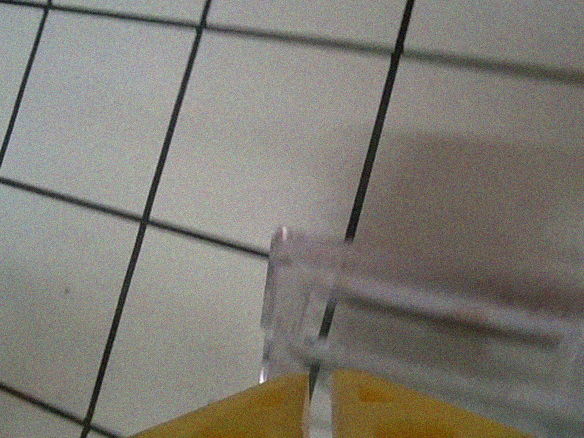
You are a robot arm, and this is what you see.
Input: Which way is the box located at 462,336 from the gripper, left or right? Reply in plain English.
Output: From what I can see, right.
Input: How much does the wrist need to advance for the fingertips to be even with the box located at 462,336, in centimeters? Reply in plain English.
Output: About 8.6cm.
